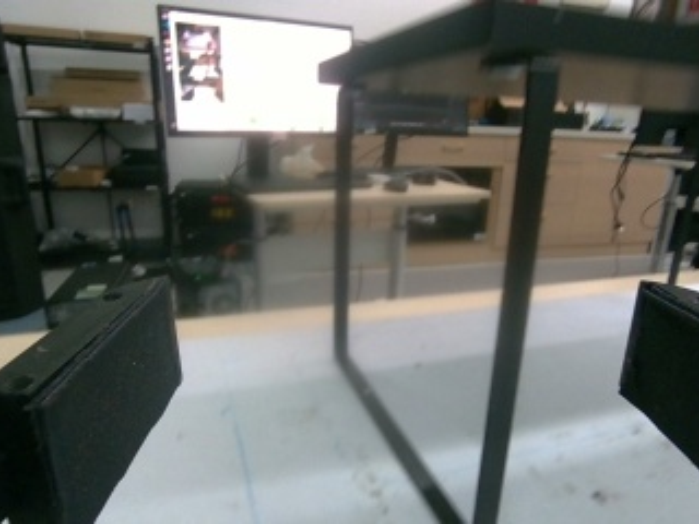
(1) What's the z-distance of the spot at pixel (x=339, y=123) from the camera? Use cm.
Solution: 33.0 cm
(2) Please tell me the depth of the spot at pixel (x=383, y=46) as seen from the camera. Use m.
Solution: 0.214 m
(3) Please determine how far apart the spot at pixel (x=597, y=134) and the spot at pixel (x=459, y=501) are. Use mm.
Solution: 3042 mm
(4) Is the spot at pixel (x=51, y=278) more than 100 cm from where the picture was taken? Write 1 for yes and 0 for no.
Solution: 1
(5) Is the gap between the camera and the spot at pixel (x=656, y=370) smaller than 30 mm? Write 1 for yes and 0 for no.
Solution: 0
